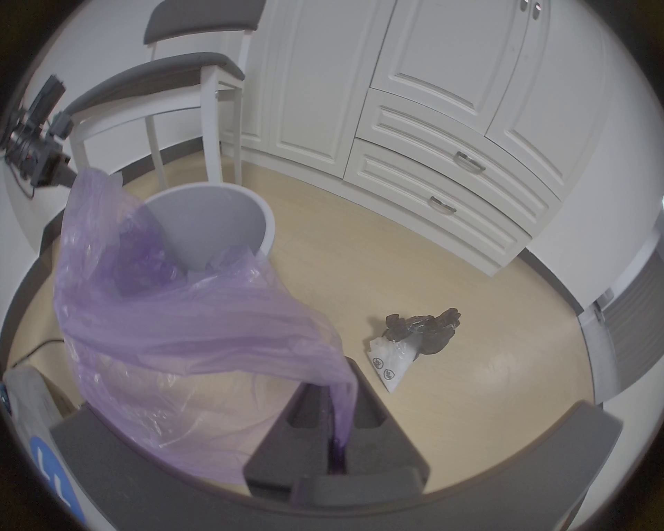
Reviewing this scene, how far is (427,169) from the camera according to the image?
532 mm

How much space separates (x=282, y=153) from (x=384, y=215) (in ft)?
1.794

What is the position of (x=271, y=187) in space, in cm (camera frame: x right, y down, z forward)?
(-26.1, -33.7, 70.8)

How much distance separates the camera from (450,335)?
23.8 centimetres

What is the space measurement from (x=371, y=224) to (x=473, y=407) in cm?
66.8

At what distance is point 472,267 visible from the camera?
67.4 centimetres

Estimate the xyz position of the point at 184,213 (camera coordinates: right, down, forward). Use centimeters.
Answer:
(-23.6, -8.4, 22.9)

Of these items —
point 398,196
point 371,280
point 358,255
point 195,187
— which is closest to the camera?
point 195,187

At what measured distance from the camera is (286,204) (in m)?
0.646

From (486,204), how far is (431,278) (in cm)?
34.3

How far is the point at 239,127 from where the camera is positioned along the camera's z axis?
0.480m

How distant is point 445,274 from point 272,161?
3.016ft

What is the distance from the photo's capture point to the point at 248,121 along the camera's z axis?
2.184 ft

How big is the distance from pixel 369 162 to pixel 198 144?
43.01 inches

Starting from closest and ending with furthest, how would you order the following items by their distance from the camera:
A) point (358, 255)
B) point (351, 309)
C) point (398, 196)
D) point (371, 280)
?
point (351, 309) < point (371, 280) < point (358, 255) < point (398, 196)

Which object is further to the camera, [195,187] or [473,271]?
[473,271]

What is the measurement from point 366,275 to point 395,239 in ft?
0.824

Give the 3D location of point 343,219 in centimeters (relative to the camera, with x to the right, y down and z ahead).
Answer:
(4.4, -17.6, 66.1)

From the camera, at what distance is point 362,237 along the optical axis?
614mm

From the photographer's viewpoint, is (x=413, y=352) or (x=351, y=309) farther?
(x=351, y=309)

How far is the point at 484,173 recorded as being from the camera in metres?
0.440

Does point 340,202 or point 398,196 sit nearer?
point 398,196

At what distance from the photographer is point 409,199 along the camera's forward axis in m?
0.636
